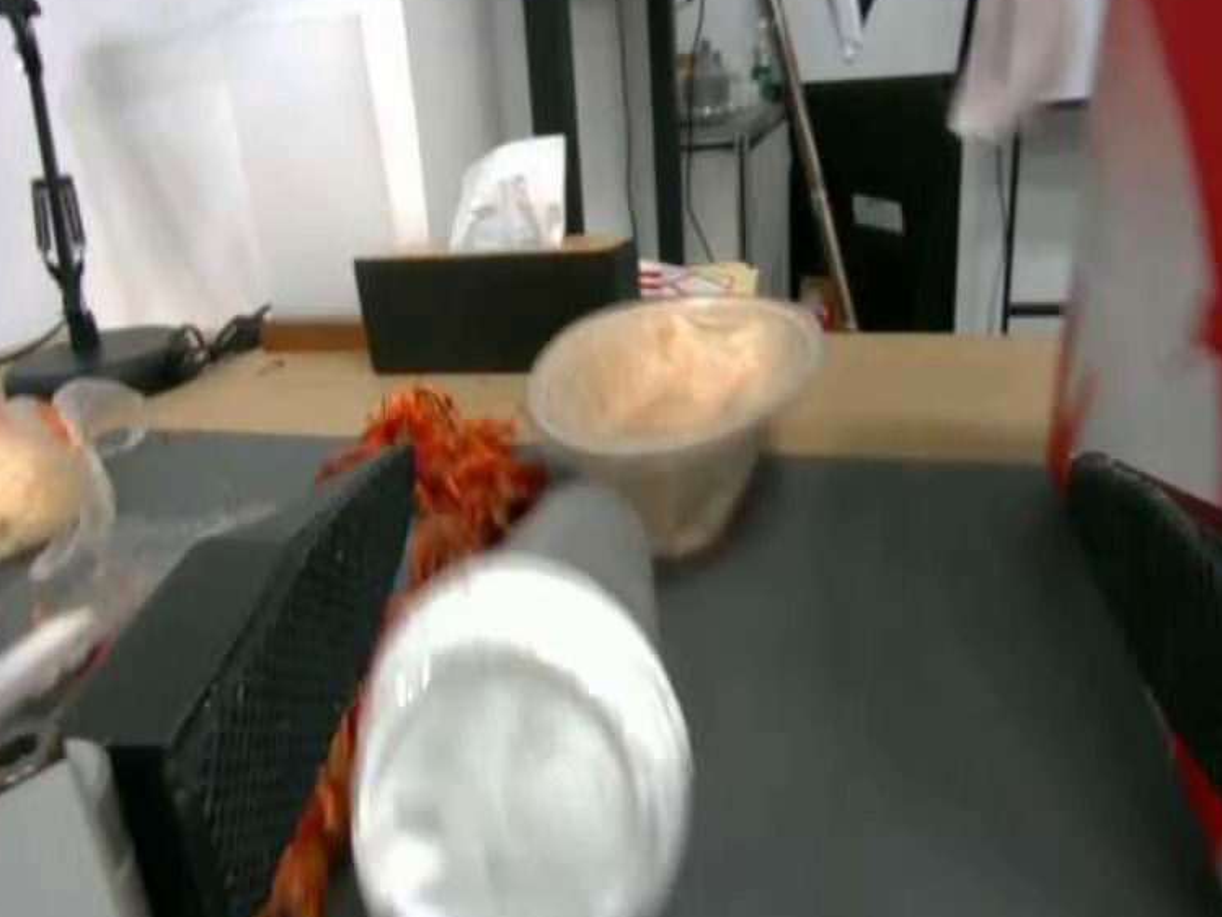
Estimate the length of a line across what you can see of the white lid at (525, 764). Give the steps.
Real size ~ 8.4 cm
Opposite edges: (359, 753), (689, 775)
Apparent size = sqrt((689 - 359)**2 + (775 - 753)**2) = 331 px
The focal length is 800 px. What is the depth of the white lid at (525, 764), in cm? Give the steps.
Distance = focal length * real size / apparent size = 800 * 8.4 / 331 = 20.3 cm
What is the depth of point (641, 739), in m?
0.197
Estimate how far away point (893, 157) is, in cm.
257.4
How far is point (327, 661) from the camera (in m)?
0.095
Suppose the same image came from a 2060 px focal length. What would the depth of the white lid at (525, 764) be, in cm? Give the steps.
Distance = focal length * real size / apparent size = 2060 * 8.4 / 331 = 52.3 cm
